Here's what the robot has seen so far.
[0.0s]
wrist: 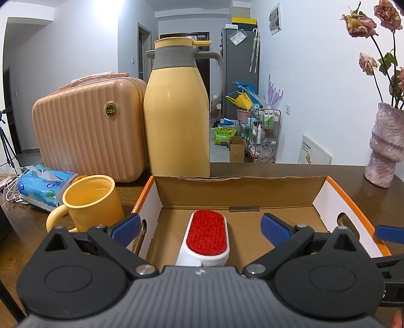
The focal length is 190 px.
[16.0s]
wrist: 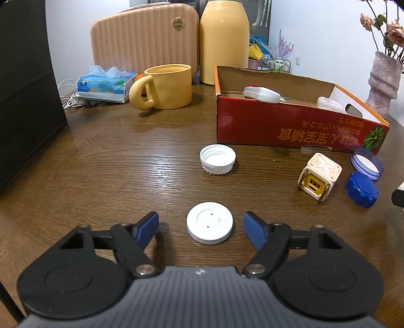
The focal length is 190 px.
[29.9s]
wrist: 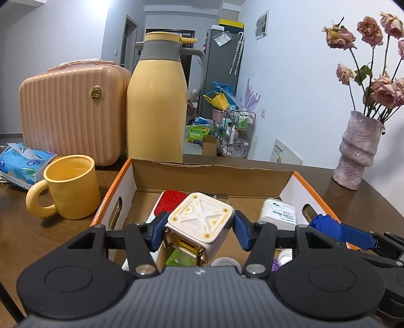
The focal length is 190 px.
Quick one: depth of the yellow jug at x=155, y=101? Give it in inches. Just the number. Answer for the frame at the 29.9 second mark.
13.8

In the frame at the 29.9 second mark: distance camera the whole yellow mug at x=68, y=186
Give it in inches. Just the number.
9.0

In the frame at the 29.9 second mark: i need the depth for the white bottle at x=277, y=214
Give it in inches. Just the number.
10.6

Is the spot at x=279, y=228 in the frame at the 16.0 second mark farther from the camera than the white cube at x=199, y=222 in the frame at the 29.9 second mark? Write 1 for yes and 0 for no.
0

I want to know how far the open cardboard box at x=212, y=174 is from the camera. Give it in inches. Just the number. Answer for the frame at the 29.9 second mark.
13.7

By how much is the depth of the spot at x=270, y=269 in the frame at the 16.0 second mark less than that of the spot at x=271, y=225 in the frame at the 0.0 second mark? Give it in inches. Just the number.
2.3

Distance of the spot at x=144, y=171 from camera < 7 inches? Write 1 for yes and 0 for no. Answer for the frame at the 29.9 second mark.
0

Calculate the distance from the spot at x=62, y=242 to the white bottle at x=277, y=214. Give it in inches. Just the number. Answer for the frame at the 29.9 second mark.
13.1

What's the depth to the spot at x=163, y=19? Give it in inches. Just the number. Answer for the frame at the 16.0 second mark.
14.1

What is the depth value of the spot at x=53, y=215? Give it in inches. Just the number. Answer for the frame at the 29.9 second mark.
9.8

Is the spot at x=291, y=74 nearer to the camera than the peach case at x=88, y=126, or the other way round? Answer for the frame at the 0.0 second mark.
peach case at x=88, y=126

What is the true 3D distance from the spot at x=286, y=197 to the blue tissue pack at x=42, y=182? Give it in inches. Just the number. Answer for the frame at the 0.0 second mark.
19.4

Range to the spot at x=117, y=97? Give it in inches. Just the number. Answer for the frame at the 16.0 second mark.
15.1

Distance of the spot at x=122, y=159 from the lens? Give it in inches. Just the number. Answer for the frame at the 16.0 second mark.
9.5

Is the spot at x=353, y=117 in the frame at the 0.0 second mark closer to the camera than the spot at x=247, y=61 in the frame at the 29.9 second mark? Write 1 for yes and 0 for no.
1

